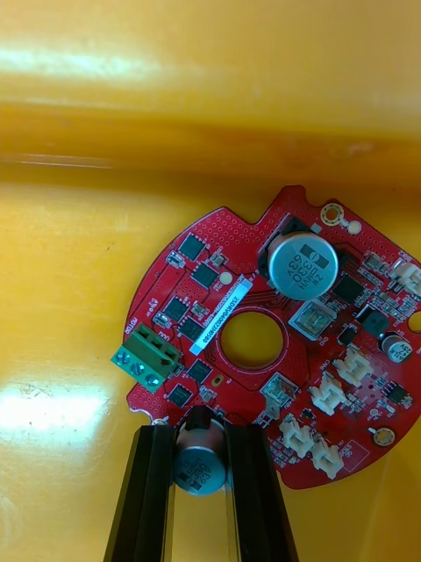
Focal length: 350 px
The z-distance from the camera to the round red circuit board located at (x=264, y=338) is 10.8 cm.
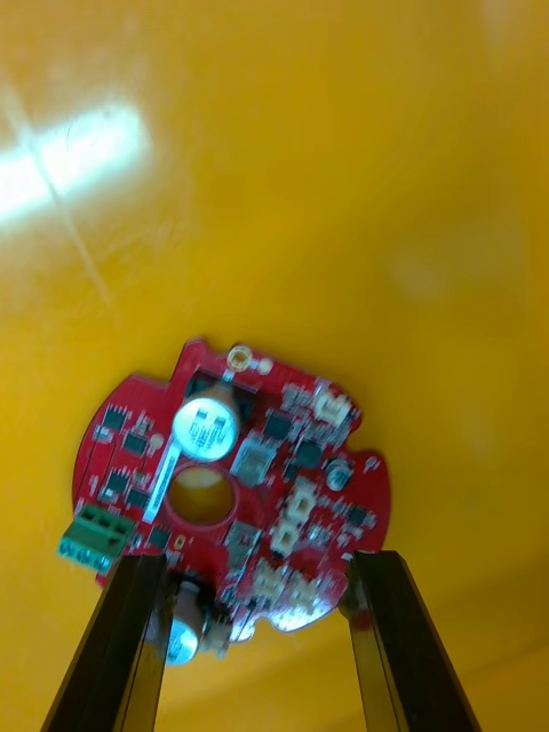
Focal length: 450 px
The z-distance from the camera to the round red circuit board located at (x=230, y=480) is 12.8 cm.
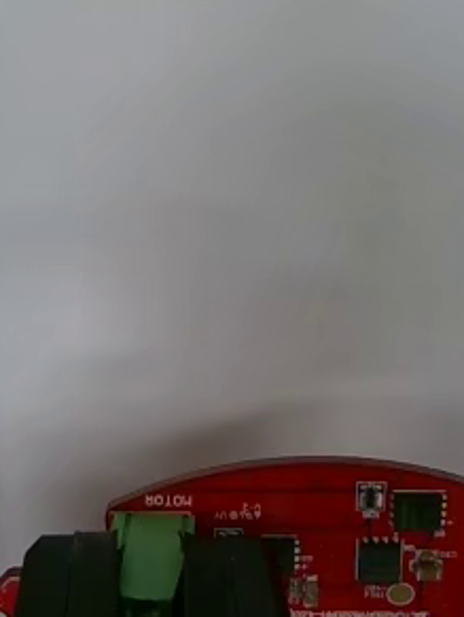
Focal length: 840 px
The z-distance from the camera to the spot at (x=312, y=603) is 12.3 cm.
